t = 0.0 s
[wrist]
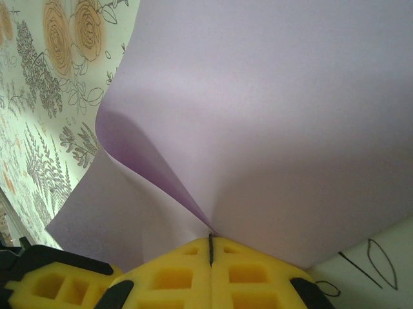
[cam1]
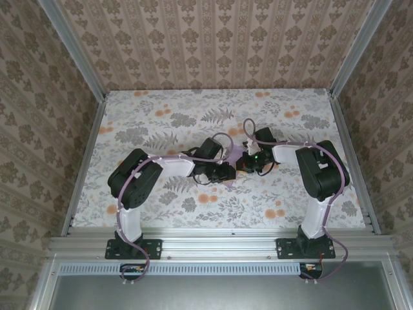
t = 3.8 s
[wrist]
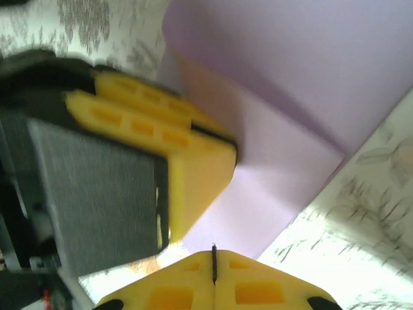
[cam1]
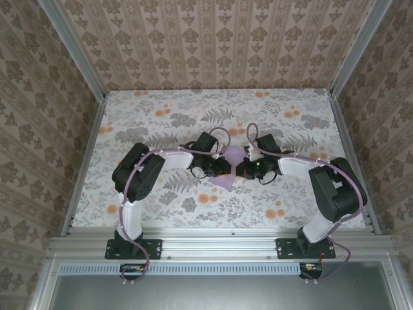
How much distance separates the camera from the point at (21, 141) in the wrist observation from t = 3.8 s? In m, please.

0.081 m

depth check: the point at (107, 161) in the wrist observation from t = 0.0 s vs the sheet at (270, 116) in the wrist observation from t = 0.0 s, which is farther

The point at (107, 161) in the wrist observation from t = 0.0 s

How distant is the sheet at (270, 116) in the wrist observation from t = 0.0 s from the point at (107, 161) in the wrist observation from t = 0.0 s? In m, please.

0.085 m

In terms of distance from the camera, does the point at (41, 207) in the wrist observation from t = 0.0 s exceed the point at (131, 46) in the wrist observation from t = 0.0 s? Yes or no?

Yes

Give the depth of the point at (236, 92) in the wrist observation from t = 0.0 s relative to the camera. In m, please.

0.070 m

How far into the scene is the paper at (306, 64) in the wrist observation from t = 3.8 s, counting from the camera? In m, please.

0.095 m

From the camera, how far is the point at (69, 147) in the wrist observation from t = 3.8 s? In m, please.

0.076 m

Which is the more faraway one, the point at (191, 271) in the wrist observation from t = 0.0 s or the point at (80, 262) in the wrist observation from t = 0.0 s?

The point at (80, 262) in the wrist observation from t = 0.0 s

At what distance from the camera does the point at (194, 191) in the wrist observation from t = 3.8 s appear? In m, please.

0.095 m

